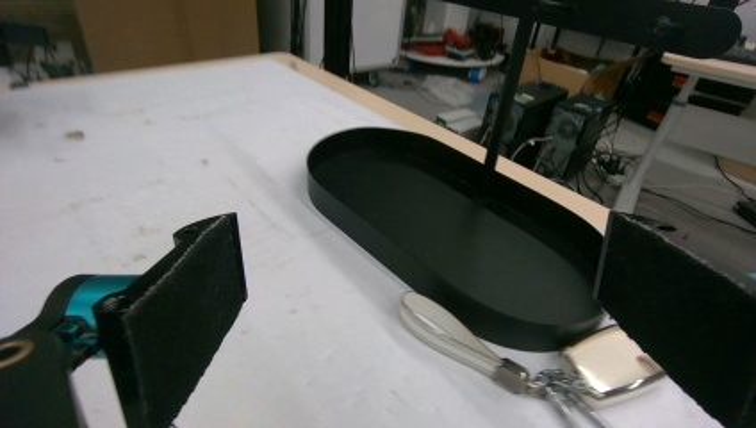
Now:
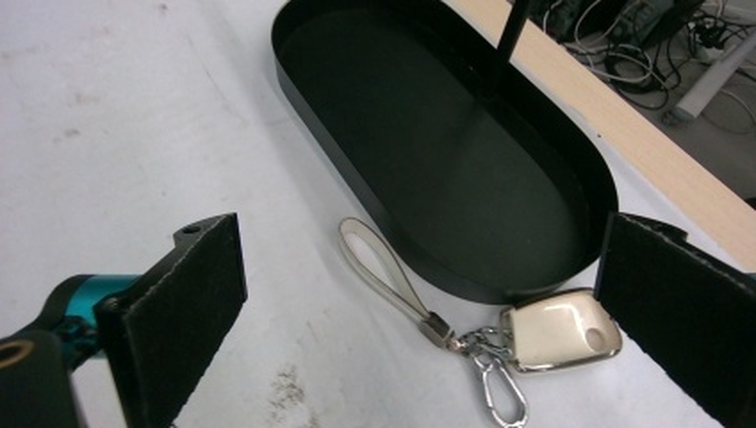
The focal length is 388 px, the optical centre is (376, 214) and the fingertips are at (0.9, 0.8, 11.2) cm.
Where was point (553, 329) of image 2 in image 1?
[609, 360]
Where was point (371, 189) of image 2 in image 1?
[415, 260]
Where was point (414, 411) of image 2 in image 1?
out of view
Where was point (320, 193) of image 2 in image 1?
[371, 281]
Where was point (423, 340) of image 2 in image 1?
[500, 391]
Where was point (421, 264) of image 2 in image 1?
[477, 320]
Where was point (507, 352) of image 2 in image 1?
[580, 382]
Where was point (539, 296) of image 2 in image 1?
[585, 335]
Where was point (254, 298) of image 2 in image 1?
[335, 375]
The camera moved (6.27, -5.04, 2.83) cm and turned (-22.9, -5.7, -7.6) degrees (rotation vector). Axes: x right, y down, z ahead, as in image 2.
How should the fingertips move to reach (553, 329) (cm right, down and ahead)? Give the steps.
Same point in image 1: (609, 360)
Lens distortion: small
Corrected for the turn = (609, 360) rotated by (22.9, 5.7, 7.6) degrees = (632, 234)
Shift in y = 234 − 329 = -95 px
Pixels from centre = 234 − 214 = 20 px
Depth = (focal length × move down − pixels from centre × move ahead) ÷ shift = (388 × (-5.04) − 20 × 2.83) ÷ (-95) = (-1955.52 − 56.6) ÷ (-95) = -2012.12 ÷ (-95) = 21.2 cm
Right of the camera = (x − centre x) × depth ÷ focal length = (553 − 376) × 21.2 ÷ 388 = 9.7 cm
Down from the camera = (y − centre y) × depth ÷ focal length = (329 − 214) × 21.2 ÷ 388 = 6.3 cm
Offset = (right, down, depth) − fingertips = (9.7, 6.3, 21.2) − (0.9, 0.8, 11.2) = (8.8, 5.5, 10.0) cm
Between the fingers? no
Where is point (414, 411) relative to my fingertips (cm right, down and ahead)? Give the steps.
Same point in image 1: out of view, so can't triangulate
Estimated depth ≈ 19.7 cm
Right of the camera = (x − centre x) × depth ÷ focal length = (414 − 376) × 19.7 ÷ 388 = 1.9 cm
Down from the camera = (y − centre y) × depth ÷ focal length = (411 − 214) × 19.7 ÷ 388 = 10.0 cm
Offset = (right, down, depth) − fingertips = (1.9, 10.0, 19.7) − (0.9, 0.8, 11.2) = (1.0, 9.2, 8.5) cm
Between the fingers? no
